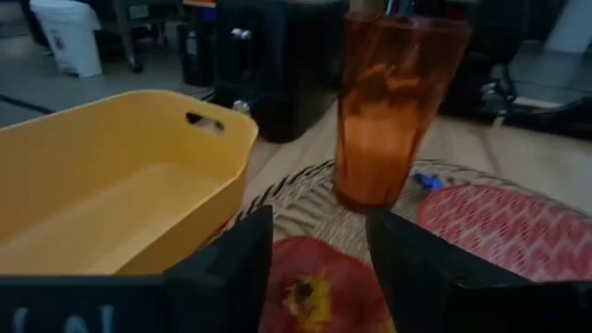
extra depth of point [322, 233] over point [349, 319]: 5.7 inches
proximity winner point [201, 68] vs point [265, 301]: point [265, 301]
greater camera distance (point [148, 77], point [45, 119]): point [148, 77]
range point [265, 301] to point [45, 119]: 8.9 inches
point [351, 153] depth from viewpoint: 9.9 inches
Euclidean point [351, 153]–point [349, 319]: 6.3 inches
